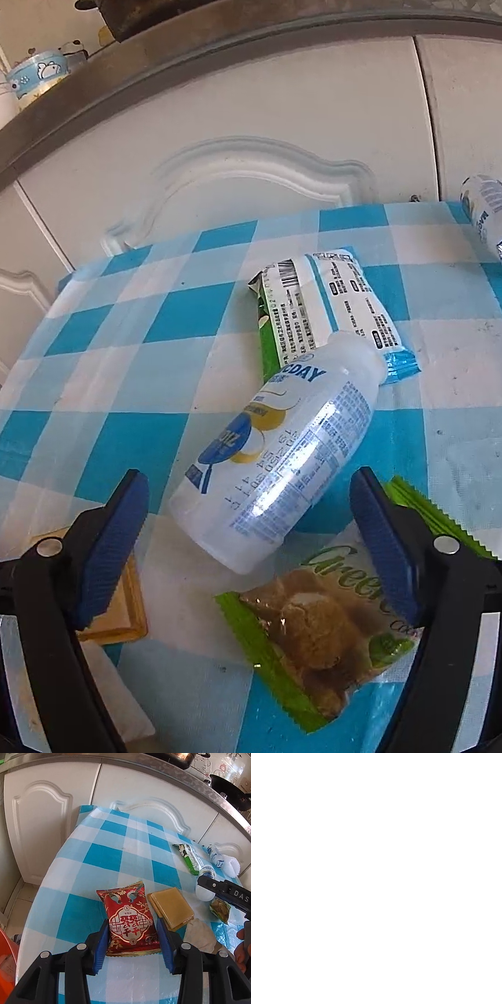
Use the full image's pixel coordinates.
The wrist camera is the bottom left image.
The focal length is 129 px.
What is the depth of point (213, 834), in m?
0.398
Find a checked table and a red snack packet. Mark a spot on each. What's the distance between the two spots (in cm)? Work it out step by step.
Checked table: at (102, 857), depth ~ 19.6 cm
Red snack packet: at (131, 918), depth ~ 11.4 cm
Gap across the image ~ 9.0 cm
Depth gap = 19.6 - 11.4 = 8.2 cm
Straight-line distance = sqrt(gap across the image**2 + depth gap**2) = sqrt(9.0**2 + 8.2**2) = 12.2 cm
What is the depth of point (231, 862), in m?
0.325
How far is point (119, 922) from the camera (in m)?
0.111
